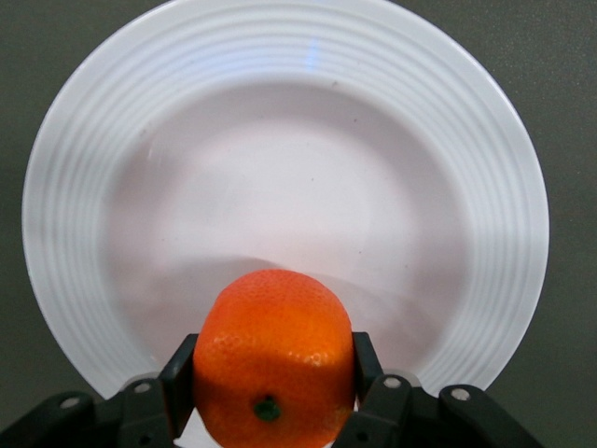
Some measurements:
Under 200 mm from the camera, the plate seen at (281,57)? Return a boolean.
true

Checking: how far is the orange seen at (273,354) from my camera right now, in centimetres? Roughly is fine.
12

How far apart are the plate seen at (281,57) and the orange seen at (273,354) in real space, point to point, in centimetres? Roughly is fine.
11

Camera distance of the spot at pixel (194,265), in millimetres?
180

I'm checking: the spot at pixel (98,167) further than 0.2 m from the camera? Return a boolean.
false

